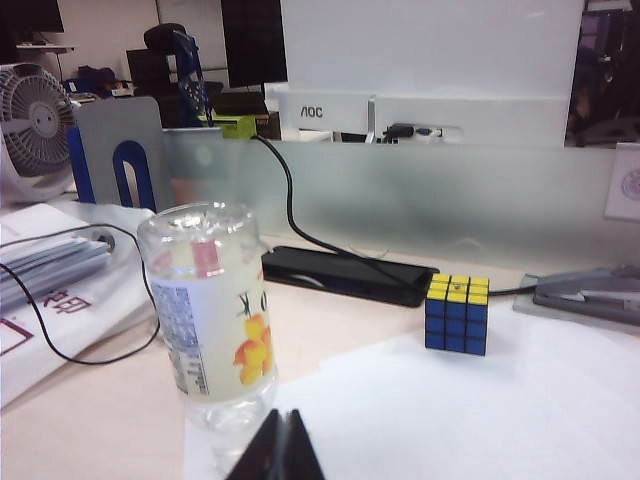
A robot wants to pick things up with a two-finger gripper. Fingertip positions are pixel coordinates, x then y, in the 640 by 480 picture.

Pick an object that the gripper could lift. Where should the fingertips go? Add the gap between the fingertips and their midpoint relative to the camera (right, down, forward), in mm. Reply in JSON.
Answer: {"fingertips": [[419, 310], [498, 319]], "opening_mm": 77, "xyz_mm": [134, 78, 463]}

